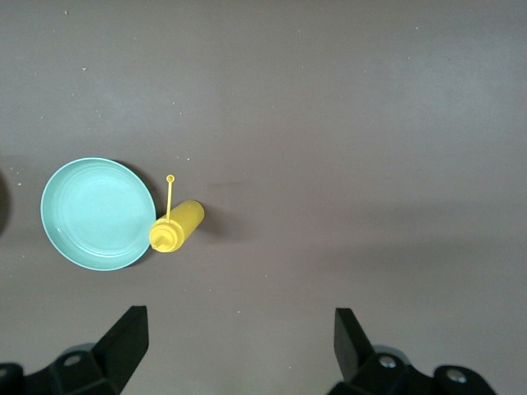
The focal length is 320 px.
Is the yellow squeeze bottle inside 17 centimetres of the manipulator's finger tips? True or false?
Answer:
False.
